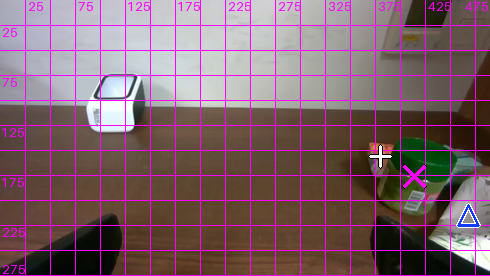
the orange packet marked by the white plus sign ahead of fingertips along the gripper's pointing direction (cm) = 28
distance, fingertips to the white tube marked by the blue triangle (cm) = 35
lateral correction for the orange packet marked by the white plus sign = right
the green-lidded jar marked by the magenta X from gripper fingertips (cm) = 29
